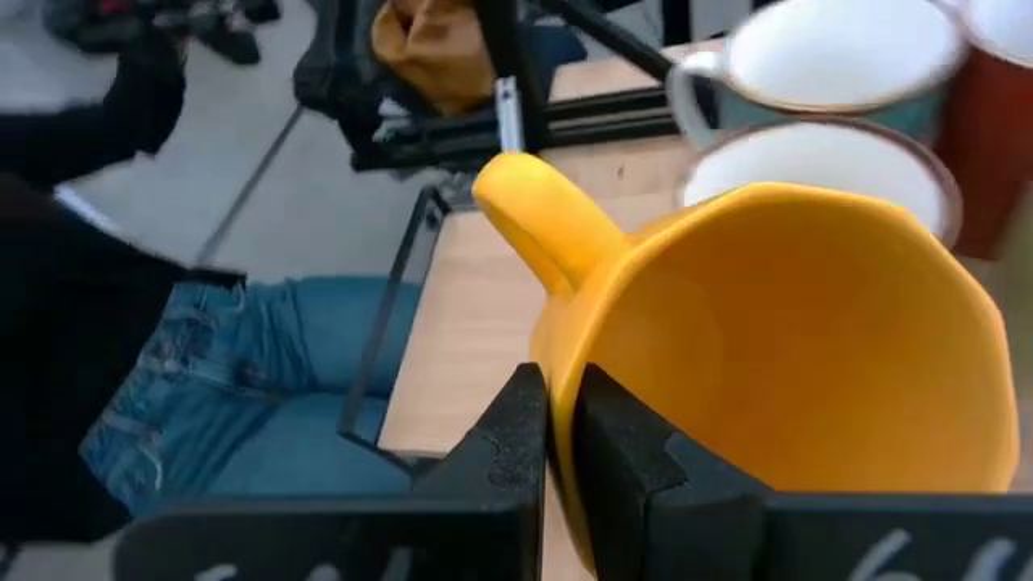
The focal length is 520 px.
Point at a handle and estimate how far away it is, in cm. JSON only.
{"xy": [701, 63], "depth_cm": 28.8}
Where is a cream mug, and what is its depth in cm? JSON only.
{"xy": [823, 57], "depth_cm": 23.6}
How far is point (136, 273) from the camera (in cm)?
64.6
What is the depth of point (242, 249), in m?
2.022
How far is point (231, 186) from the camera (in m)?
2.318
